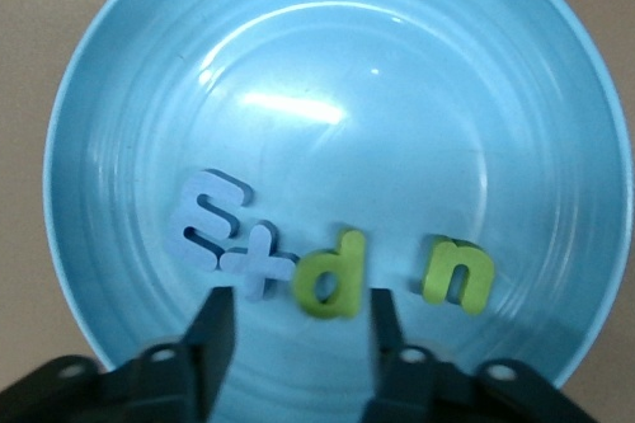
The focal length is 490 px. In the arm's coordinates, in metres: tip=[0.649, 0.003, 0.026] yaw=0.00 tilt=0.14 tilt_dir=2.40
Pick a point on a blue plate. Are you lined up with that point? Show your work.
Blue plate: at (349, 52)
Going straight down, the gripper lands at: (307, 314)
Gap right in the picture ≈ 0.018 m
Gap up in the picture ≈ 0.097 m
Picture right, in the arm's axes = (cos(yaw), sin(yaw)) = (cos(0.00), sin(0.00)) = (1.000, 0.000)
Picture up, in the arm's axes = (-sin(yaw), cos(yaw)) = (0.000, 1.000)
Move = gap right * picture right + gap up * picture up = 0.018 * (1.000, 0.000) + 0.097 * (0.000, 1.000) = (0.018, 0.097) m
New position = tip + move = (0.649, 0.003) + (0.018, 0.097) = (0.667, 0.100) m
Length of the move = sqrt(0.018^2 + 0.097^2) = 0.099 m
Lined up (within 0.02 m)? 0.099 >= 0.02, so no
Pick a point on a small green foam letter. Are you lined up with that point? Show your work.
Small green foam letter: at (448, 254)
Going straight down, the gripper lands at: (307, 314)
Gap right in the picture ≈ 0.052 m
Gap up in the picture ≈ 0.022 m
Picture right, in the arm's axes = (cos(yaw), sin(yaw)) = (cos(0.00), sin(0.00)) = (1.000, 0.000)
Picture up, in the arm's axes = (-sin(yaw), cos(yaw)) = (0.000, 1.000)
Move = gap right * picture right + gap up * picture up = 0.052 * (1.000, 0.000) + 0.022 * (0.000, 1.000) = (0.052, 0.022) m
New position = tip + move = (0.649, 0.003) + (0.052, 0.022) = (0.701, 0.025) m
Length of the move = sqrt(0.052^2 + 0.022^2) = 0.056 m
Lined up (within 0.02 m)? 0.056 >= 0.02, so no
